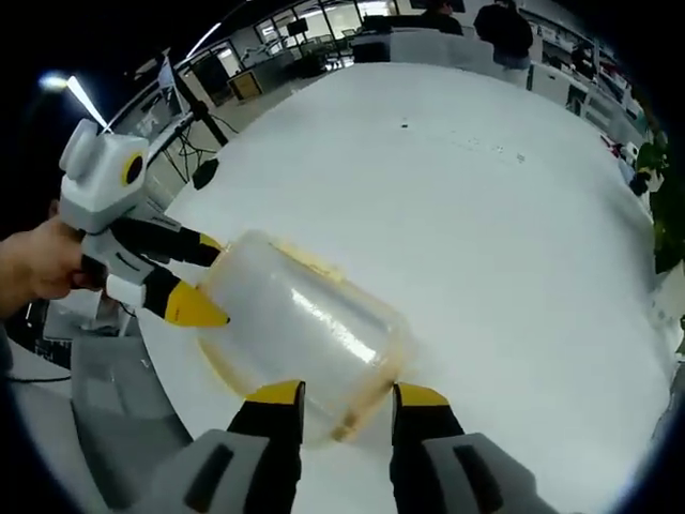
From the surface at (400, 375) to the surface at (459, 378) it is 2.1 inches.
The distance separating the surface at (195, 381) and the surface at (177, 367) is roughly 2.0 inches.
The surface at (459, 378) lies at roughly 6.4 inches from the camera.
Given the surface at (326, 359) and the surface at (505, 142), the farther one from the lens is the surface at (505, 142).
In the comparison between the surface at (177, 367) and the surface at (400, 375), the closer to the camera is the surface at (400, 375).
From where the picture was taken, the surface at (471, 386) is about 6.2 inches away.
